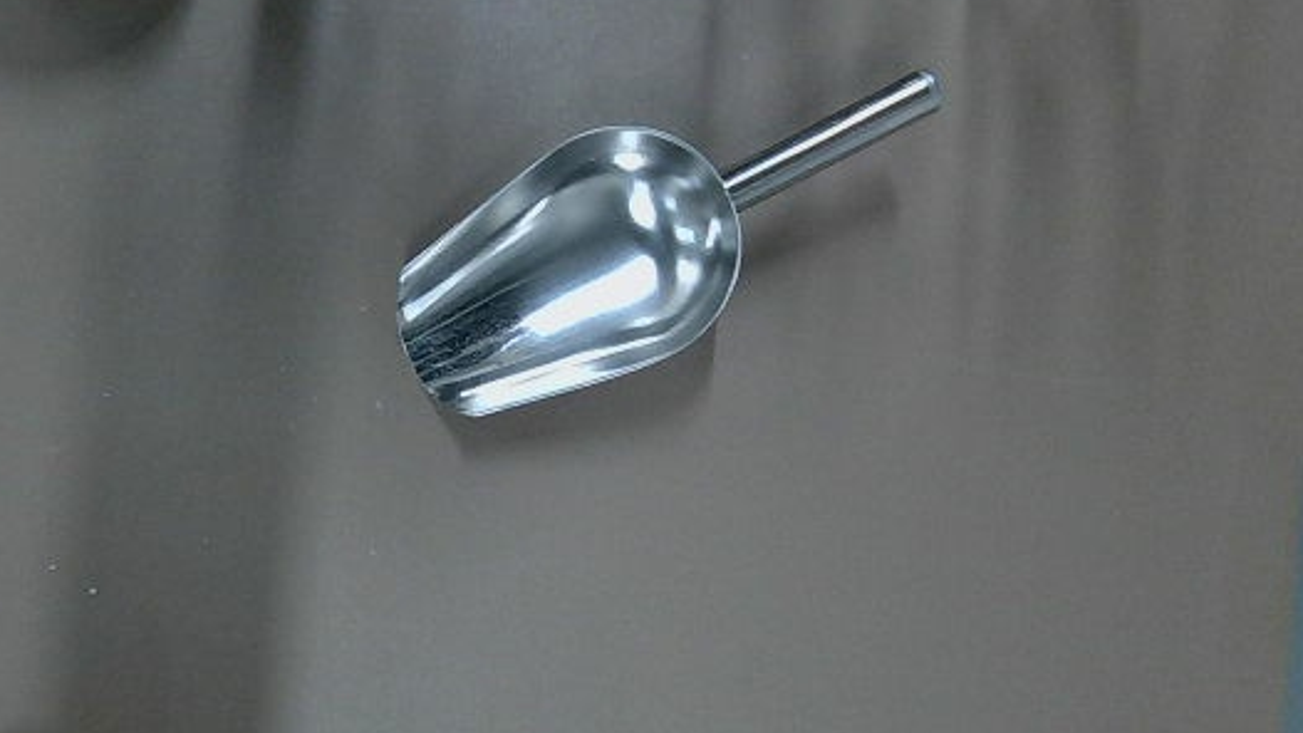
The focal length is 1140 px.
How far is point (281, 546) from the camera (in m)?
0.488
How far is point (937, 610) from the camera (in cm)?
50.1
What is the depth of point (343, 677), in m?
0.486
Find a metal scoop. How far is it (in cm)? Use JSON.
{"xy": [600, 263], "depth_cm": 47.6}
